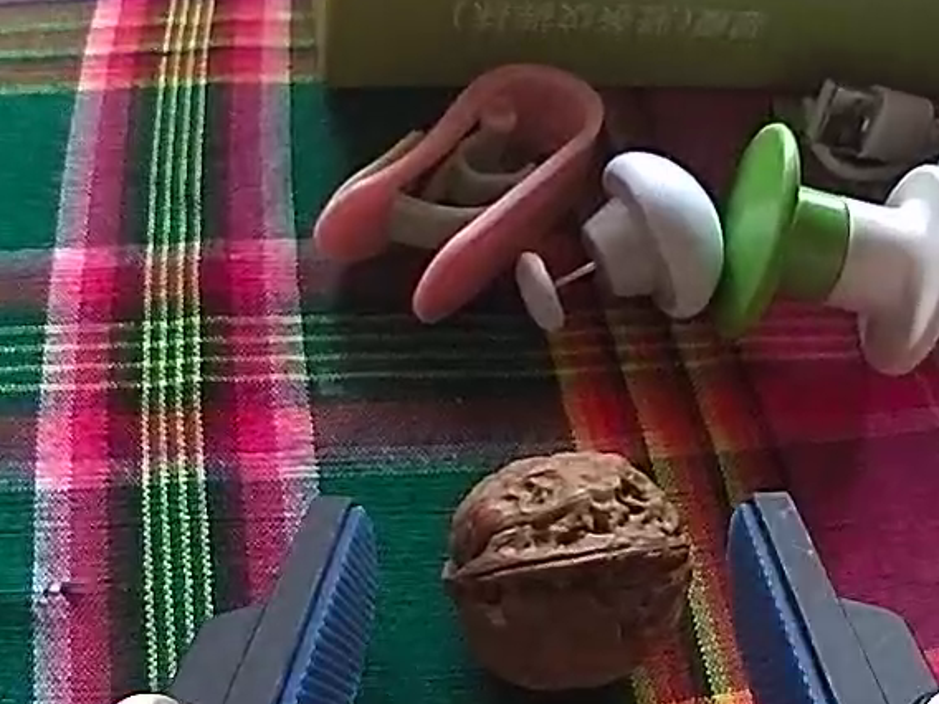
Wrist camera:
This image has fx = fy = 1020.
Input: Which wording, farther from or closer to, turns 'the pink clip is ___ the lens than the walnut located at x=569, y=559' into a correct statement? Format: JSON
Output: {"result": "farther from"}
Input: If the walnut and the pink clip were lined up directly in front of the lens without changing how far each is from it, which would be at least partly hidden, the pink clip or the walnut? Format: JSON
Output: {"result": "the pink clip"}
